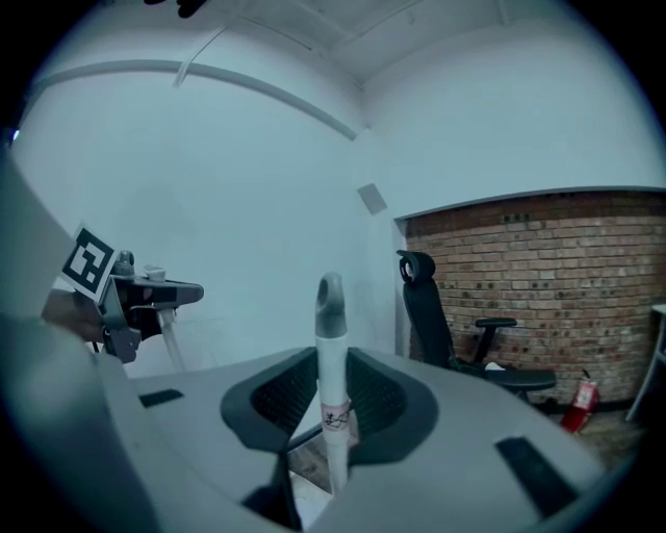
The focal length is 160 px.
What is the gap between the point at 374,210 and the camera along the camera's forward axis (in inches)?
44.51

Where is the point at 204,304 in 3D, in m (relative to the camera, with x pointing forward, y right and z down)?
(0.473, -0.471, 0.130)

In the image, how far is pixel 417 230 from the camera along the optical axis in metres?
1.09

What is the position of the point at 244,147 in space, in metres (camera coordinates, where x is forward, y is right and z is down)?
(0.554, -0.408, -0.556)

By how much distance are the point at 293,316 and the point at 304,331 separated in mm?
101

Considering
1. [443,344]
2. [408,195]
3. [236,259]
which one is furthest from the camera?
[408,195]

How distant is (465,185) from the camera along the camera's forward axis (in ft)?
2.31

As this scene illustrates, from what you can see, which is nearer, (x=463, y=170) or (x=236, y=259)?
(x=236, y=259)

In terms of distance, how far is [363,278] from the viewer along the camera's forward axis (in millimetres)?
1074

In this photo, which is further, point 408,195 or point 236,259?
point 408,195

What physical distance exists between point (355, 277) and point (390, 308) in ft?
1.18

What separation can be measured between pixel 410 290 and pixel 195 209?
86.9cm

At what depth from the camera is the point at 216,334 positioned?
49.2 cm

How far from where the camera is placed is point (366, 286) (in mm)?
1095

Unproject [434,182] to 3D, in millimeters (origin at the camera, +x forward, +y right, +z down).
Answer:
(837, 652, -558)

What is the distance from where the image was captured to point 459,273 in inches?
34.79

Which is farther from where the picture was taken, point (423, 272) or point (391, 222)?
point (391, 222)

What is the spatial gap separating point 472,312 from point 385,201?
0.97 meters

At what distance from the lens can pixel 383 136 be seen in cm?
104.2

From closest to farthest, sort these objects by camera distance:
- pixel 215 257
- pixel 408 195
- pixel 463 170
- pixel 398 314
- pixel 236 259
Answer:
pixel 215 257, pixel 236 259, pixel 463 170, pixel 408 195, pixel 398 314

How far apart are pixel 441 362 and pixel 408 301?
357 millimetres

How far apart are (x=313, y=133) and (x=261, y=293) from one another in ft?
3.28

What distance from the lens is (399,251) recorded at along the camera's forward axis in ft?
2.12
